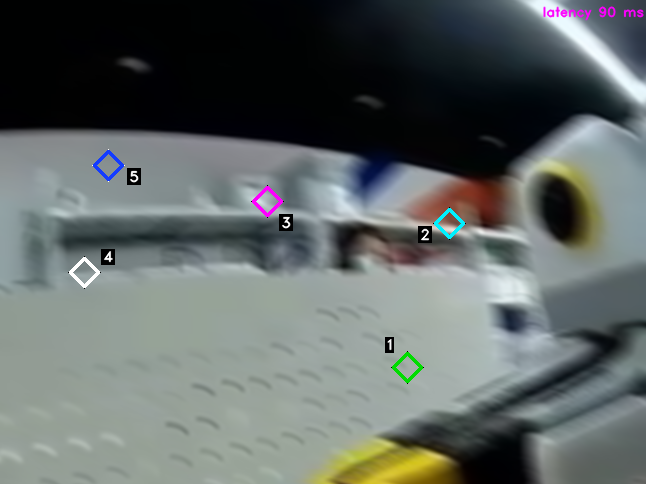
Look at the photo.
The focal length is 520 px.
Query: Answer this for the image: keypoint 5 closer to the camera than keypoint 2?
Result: yes
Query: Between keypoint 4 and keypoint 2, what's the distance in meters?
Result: In the real scene, keypoint 4 and keypoint 2 are separated by 3.3 m, point to point.
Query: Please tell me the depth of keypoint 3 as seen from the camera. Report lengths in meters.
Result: In camera coordinates, keypoint 3 has a depth of 3.0 m.
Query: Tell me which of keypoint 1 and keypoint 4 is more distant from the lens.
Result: In this photo, of keypoint 1 and keypoint 4, the more distant one is keypoint 4.
